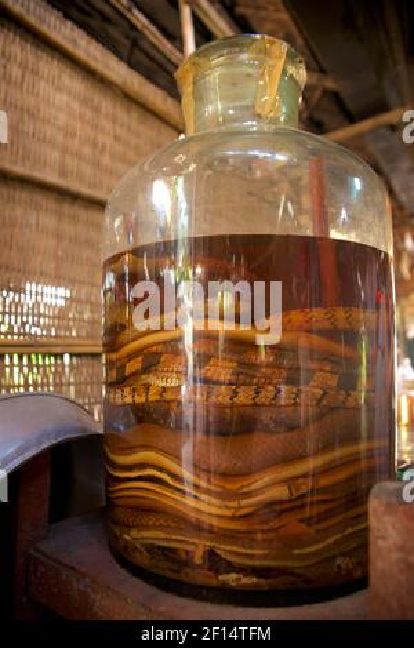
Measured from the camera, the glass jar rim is 0.62m away.
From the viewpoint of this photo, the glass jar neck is 0.63m away.
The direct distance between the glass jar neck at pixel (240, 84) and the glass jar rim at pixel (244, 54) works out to 0.03m.
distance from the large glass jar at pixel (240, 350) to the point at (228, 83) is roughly 0.27m
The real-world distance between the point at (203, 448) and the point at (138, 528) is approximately 0.10m.
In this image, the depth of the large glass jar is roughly 0.55m.
